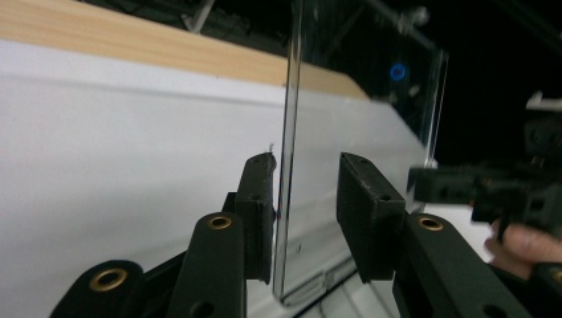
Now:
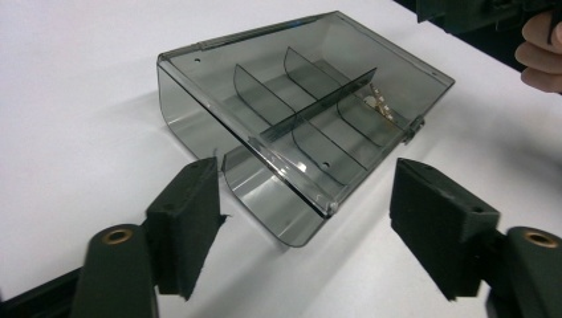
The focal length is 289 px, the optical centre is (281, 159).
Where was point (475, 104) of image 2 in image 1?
out of view
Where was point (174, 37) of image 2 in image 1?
hidden
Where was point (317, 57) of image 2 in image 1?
hidden
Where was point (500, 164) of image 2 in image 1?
out of view
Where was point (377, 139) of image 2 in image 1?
out of view
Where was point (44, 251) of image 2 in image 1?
out of view
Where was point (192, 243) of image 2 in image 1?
on the gripper
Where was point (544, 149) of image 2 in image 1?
out of view
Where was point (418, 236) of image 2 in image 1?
on the gripper
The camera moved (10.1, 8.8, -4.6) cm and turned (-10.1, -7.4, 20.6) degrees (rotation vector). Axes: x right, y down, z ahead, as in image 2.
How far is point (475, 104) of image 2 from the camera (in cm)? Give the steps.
Match in image 1: out of view, so can't triangulate
Depth ≈ 33.2 cm
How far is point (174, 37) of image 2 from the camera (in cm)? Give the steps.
Match in image 1: hidden, so can't triangulate
Depth ≈ 25.6 cm
